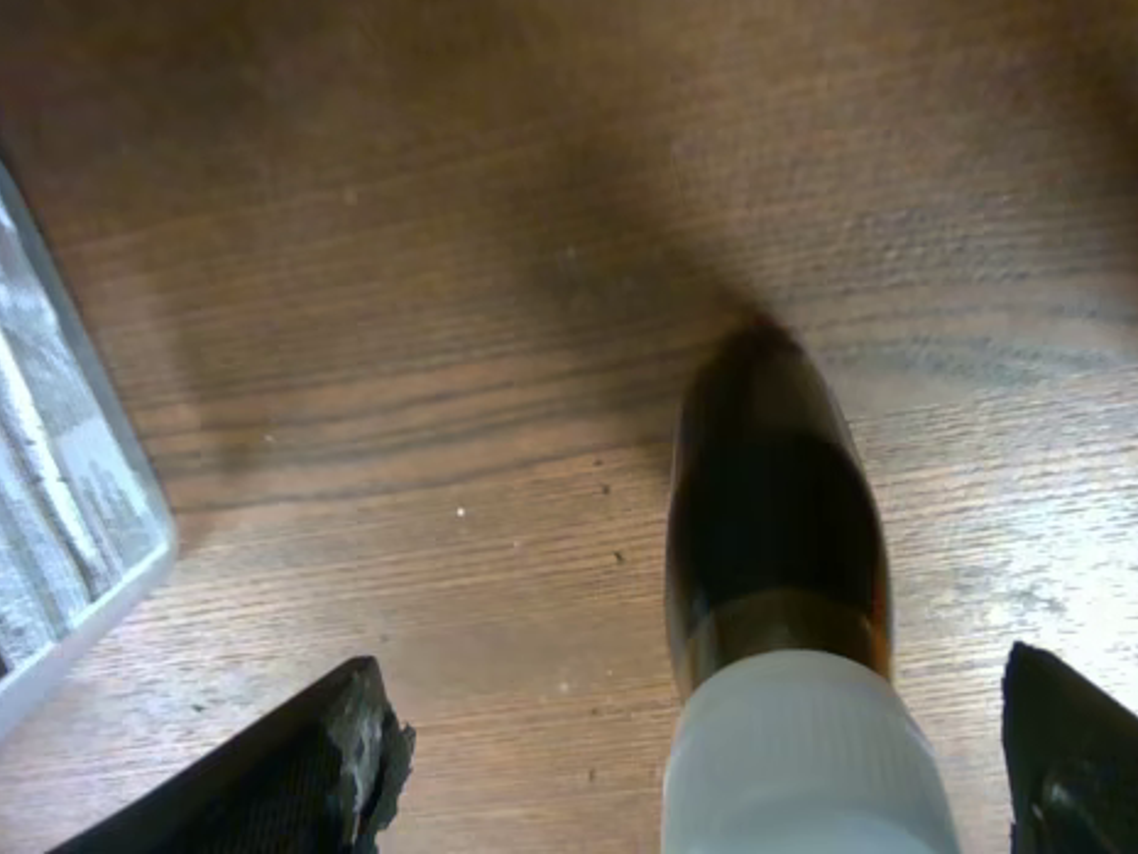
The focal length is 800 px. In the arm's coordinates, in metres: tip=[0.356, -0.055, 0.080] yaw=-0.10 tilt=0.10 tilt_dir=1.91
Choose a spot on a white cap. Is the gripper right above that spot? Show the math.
White cap: at (803, 769)
Going straight down, the gripper lands at: (661, 702)
Error right in the image ~ 0.014 m
Error up in the image ~ 0.008 m, ignoring height (the point only appears below the landing spot because of the viewpoint)
Image right, in the arm's axes = (cos(yaw), sin(yaw)) = (cos(-0.10), sin(-0.10)) = (0.995, -0.100)
Image up, in the arm's axes = (-sin(yaw), cos(yaw)) = (0.100, 0.995)
Move = error right * image right + error up * image up = 0.014 * (0.995, -0.100) + 0.008 * (0.100, 0.995) = (0.015, 0.007) m
New position = tip + move = (0.356, -0.055) + (0.015, 0.007) = (0.371, -0.048) m
Length of the move = sqrt(0.015**2 + 0.007**2) = 0.017 m
Lined up (within 0.02 m)? 0.017 < 0.02, so yes
